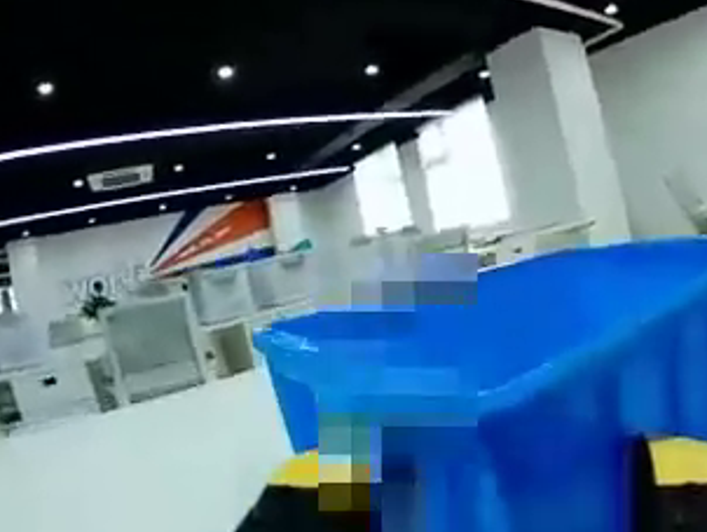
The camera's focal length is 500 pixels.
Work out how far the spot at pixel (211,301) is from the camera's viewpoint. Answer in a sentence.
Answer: The estimated depth of the spot at pixel (211,301) from the camera is 2.26 meters.
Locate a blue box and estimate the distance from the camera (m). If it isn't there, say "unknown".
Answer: (532,387), 0.09 meters
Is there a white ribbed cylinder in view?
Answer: nope
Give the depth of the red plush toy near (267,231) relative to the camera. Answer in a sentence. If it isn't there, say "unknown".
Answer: unknown
